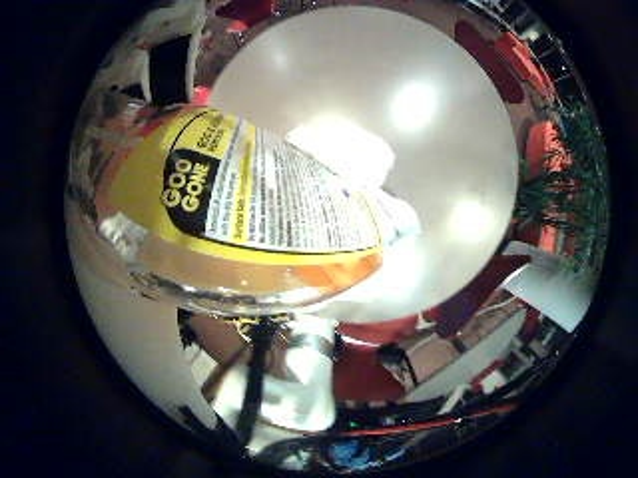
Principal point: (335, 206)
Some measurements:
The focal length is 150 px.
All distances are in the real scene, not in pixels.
the spot at pixel (417, 299) / the spot at pixel (325, 122) distance - 17.6 in
camera depth of the spot at pixel (423, 92) - 10.7 in
range to the spot at pixel (371, 174) - 8.5 in
distance camera to the spot at pixel (373, 68) - 10.7 in
camera-to-spot at pixel (325, 122) distance - 10.9 in
the spot at pixel (417, 299) camera range - 11.3 in
range to the spot at pixel (236, 84) - 11.0 in
true distance the spot at pixel (373, 68) to the spot at pixel (371, 174) - 11.0 in
